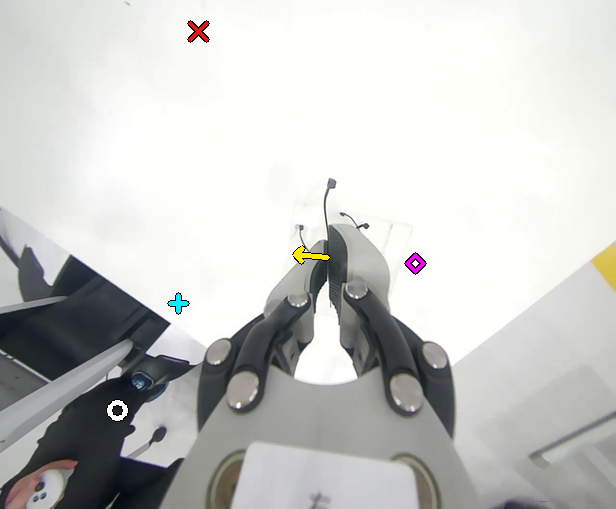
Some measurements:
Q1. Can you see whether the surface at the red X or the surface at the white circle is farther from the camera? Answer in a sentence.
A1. In terms of distance to the camera, between the surface at the red X and the surface at the white circle the larger belongs to the surface at the white circle.

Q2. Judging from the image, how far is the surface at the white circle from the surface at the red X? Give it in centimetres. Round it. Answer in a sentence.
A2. Between the surface at the white circle and the surface at the red X, the distance is 91 centimeters.

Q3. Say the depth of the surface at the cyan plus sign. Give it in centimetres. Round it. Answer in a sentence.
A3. The distance between the lens and the surface at the cyan plus sign is 24 centimeters.

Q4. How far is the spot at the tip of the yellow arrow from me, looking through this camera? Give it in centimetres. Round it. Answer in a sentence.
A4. The estimated depth of the spot at the tip of the yellow arrow from the camera is 21 centimeters.

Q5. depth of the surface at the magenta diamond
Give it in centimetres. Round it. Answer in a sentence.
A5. The estimated depth of the surface at the magenta diamond from the camera is 21 centimeters.

